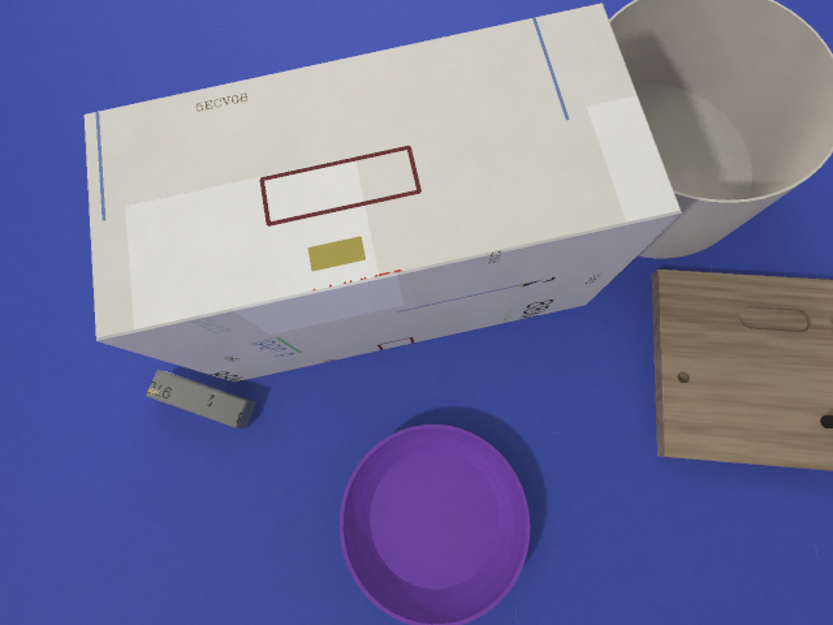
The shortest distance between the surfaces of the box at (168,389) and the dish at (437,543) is 2.7 inches.
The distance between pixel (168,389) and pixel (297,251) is 5.9 inches.
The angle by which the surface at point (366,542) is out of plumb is 46°.
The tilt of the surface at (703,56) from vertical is 1°.
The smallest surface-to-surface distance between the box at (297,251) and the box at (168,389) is 0.3 inches.
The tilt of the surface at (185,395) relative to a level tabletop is 0°.
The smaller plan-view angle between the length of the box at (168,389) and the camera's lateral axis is 18°.
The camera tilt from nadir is 15°.
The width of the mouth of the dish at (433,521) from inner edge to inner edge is 3.6 inches.
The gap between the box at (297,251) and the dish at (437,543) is 1.8 inches.
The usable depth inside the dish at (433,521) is 0.6 inches.
